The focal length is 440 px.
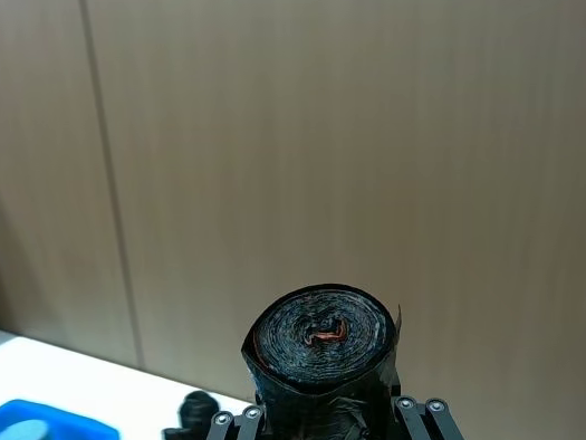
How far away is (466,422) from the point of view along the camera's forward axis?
0.489 m

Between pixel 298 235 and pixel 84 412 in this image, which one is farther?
pixel 84 412

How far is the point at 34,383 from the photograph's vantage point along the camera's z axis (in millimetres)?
709

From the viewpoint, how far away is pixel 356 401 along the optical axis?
116mm

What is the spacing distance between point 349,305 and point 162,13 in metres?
0.517

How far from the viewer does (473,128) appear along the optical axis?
16.25 inches

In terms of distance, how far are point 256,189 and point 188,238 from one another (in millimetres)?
138

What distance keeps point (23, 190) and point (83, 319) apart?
237 millimetres

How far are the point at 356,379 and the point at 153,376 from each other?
685 mm

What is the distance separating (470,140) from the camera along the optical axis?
41.6cm

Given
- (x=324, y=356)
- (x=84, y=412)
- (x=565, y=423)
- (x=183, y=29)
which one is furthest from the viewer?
(x=84, y=412)

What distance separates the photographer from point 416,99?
43.1cm

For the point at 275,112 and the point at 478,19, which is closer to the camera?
the point at 478,19

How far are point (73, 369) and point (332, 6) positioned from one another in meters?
0.689

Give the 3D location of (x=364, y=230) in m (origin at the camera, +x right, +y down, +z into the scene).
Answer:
(0.080, 0.012, 0.490)

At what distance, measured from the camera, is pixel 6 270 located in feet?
2.723

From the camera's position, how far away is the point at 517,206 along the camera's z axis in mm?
411

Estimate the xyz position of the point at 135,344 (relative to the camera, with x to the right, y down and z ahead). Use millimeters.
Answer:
(-257, 204, 723)

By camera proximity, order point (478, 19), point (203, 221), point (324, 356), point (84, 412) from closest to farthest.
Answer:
point (324, 356), point (478, 19), point (203, 221), point (84, 412)

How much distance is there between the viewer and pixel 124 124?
2.016ft

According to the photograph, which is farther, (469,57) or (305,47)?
(305,47)

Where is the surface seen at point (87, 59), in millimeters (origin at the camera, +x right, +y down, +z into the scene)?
(-276, -215, 613)

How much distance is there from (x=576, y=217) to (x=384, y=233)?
185 mm
